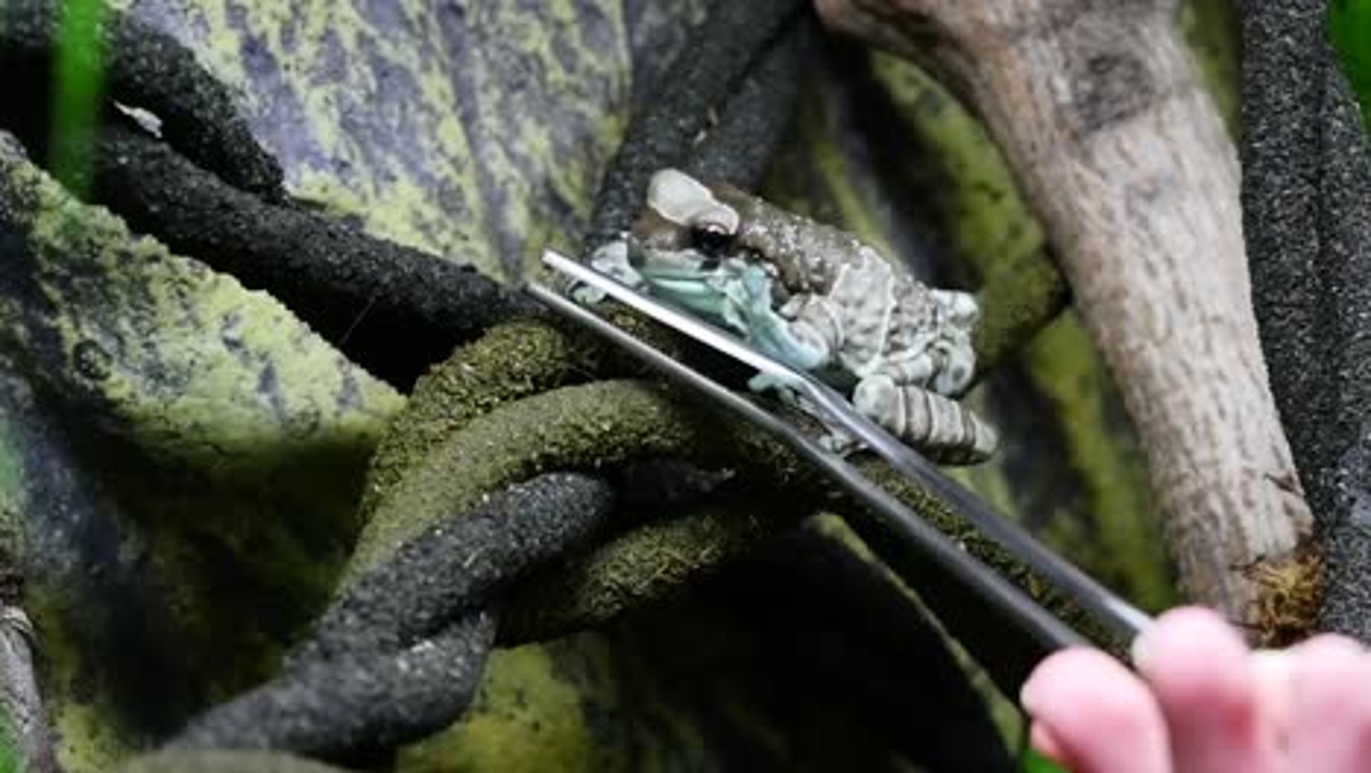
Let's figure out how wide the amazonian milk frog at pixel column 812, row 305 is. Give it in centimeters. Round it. 3 cm.
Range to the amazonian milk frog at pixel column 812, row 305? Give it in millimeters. 525 mm.
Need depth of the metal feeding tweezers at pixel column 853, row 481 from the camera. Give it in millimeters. 507 mm.
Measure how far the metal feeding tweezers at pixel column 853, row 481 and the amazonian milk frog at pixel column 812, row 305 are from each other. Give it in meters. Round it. 0.03 m.
